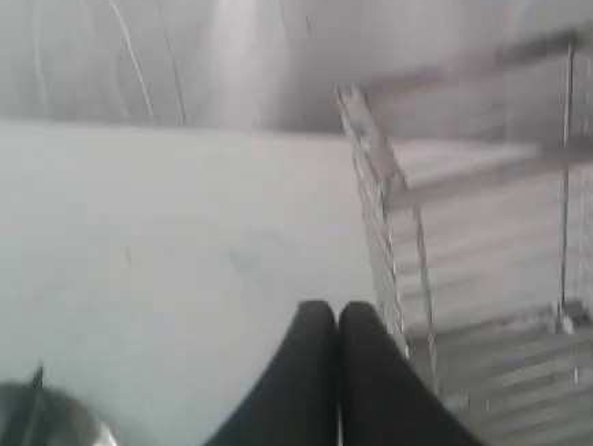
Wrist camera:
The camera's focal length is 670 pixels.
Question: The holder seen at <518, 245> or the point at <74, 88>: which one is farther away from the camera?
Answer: point at <74, 88>

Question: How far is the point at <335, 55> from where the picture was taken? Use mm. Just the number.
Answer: 716

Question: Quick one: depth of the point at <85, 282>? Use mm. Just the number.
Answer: 630

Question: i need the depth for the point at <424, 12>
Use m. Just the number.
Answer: 0.652

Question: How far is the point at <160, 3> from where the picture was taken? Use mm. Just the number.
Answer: 747

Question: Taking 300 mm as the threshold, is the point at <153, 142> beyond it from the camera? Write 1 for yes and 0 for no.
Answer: 1

